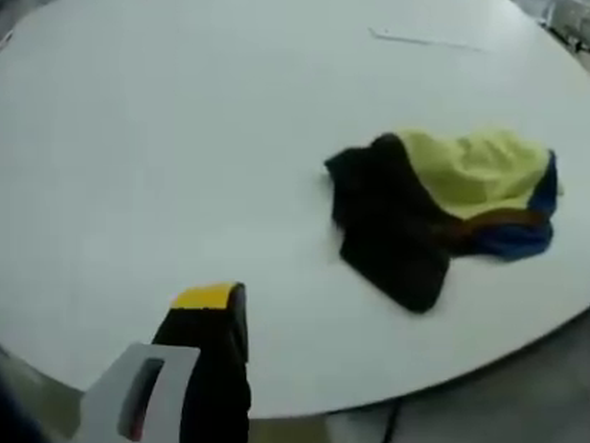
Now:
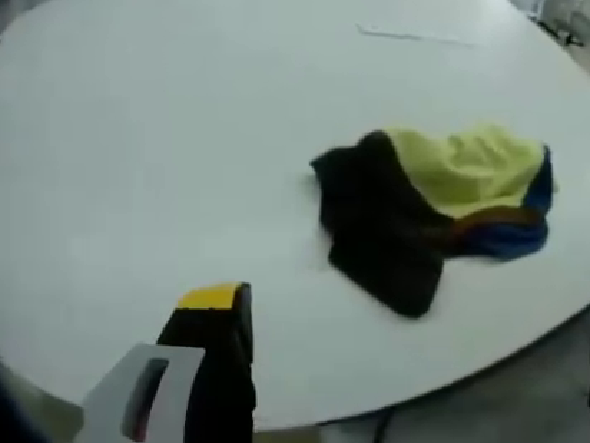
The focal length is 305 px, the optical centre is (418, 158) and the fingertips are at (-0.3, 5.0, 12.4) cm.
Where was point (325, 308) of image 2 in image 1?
[333, 303]
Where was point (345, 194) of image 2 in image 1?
[357, 192]
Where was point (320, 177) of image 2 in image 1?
[333, 176]
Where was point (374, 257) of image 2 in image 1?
[383, 253]
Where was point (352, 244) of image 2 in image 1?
[363, 240]
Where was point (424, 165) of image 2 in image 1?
[433, 165]
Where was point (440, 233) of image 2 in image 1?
[448, 232]
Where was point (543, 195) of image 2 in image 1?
[548, 198]
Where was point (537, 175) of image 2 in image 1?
[543, 178]
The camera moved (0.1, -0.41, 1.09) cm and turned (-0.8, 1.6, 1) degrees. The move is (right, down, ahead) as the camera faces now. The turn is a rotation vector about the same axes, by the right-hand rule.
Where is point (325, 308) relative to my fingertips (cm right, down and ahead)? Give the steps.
In image 1: (333, 303)
Lens distortion: too large to triangulate
Estimated depth ≈ 23.2 cm
Right of the camera ≈ -8.0 cm
Down from the camera ≈ 13.0 cm
Offset = (right, down, depth) − fingertips = (-8.0, 13.0, 23.2) − (-0.3, 5.0, 12.4) = (-7.7, 8.0, 10.8) cm
Would closing now pinch that exact spot? no
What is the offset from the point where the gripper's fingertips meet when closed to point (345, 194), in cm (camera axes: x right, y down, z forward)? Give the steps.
In image 1: (357, 192)
Lens distortion: small
Corrected for the turn = (357, 192) rotated by (0.8, -1.6, -1) degrees = (349, 189)
Shift in y = 189 − 194 = -5 px, too small to triangulate
Estimated depth ≈ 29.4 cm
Right of the camera ≈ -7.2 cm
Down from the camera ≈ 3.5 cm
Offset = (right, down, depth) − fingertips = (-7.2, 3.5, 29.4) − (-0.3, 5.0, 12.4) = (-6.9, -1.5, 17.0) cm
Would closing now pinch that exact spot? no
